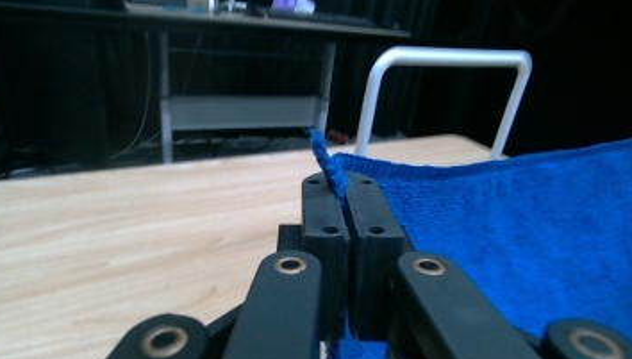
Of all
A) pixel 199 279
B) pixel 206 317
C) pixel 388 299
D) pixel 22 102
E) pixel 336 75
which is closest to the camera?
pixel 388 299

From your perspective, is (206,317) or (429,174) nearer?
(429,174)

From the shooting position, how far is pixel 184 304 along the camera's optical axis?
287 millimetres

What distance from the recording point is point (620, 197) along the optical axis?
0.221 meters

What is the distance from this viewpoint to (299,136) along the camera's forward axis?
239.5cm

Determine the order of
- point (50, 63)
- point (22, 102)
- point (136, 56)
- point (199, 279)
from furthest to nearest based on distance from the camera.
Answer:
point (136, 56) > point (22, 102) > point (50, 63) > point (199, 279)

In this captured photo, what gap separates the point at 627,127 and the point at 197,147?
180.0cm

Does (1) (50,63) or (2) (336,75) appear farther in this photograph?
(2) (336,75)

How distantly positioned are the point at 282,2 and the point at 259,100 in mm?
440

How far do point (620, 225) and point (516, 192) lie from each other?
6.9 centimetres

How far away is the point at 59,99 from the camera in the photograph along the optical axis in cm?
143.6

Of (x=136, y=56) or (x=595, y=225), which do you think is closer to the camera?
(x=595, y=225)

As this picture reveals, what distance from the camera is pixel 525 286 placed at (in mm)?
192

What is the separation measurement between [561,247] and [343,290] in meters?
0.172

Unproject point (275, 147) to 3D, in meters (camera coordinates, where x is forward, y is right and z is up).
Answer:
(2.215, -0.233, 0.183)

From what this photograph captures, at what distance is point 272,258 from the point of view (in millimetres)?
73

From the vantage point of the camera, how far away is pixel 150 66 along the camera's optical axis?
1781 millimetres

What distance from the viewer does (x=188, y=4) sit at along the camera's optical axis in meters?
1.213

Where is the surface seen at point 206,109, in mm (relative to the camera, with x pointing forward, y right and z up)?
(1684, -485, 306)

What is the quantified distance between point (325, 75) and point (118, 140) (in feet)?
3.494

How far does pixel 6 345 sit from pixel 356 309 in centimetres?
26.8

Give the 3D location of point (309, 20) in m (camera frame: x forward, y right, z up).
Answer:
(1.396, -0.025, 0.571)

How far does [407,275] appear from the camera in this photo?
68 mm
